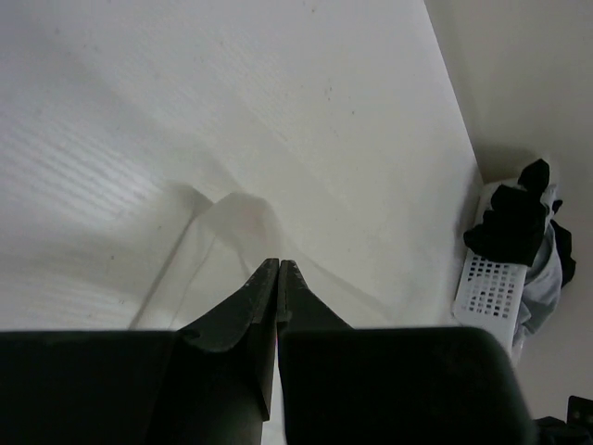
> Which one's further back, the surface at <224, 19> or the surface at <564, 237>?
The surface at <564, 237>
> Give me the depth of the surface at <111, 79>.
Approx. 168 millimetres
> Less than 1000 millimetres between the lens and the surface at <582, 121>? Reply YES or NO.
YES
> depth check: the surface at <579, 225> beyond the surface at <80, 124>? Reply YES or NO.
YES
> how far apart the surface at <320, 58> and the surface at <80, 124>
Approx. 191 millimetres
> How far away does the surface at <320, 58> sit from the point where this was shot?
Approx. 284 millimetres
